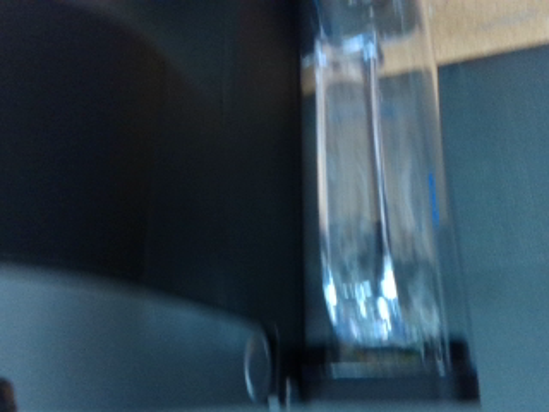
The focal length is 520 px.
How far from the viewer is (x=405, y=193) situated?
22.3cm

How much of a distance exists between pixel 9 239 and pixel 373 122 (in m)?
0.149

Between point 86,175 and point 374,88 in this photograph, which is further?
point 374,88

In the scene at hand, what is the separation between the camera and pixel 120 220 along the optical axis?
0.443 feet

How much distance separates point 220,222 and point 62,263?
2.86 inches

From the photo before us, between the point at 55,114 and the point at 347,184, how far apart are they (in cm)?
11.8

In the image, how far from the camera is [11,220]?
11.3 cm

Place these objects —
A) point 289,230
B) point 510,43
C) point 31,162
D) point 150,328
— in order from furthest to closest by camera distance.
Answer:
1. point 510,43
2. point 289,230
3. point 150,328
4. point 31,162

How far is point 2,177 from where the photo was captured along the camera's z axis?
115 mm

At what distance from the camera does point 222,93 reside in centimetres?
20.5

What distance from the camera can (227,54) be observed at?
21.5 centimetres

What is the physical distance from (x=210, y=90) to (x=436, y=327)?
0.433ft

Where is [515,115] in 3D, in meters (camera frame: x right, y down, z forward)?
(0.201, -0.078, 0.458)

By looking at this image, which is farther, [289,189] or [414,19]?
[414,19]

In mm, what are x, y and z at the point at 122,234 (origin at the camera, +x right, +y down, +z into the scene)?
(-41, 7, 135)

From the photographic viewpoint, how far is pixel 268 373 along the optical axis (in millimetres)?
211

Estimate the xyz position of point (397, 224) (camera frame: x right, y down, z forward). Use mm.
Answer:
(45, 7, 209)

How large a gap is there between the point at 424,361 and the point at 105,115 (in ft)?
0.516

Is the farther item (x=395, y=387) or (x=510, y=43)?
(x=510, y=43)

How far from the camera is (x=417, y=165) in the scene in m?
0.242

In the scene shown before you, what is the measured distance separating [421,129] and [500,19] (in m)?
0.239

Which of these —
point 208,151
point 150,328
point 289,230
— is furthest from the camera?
point 289,230

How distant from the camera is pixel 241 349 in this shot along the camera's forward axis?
0.191 meters
